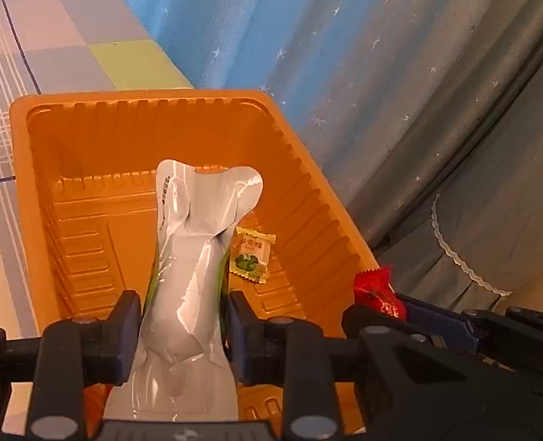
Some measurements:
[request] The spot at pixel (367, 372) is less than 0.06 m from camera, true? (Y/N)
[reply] N
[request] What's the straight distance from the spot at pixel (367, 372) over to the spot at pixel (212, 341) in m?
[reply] Roughly 0.061 m
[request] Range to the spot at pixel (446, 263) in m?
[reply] Roughly 1.158 m
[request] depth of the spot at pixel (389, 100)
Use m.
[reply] Roughly 1.013 m
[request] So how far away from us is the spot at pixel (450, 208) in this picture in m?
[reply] Roughly 1.169 m
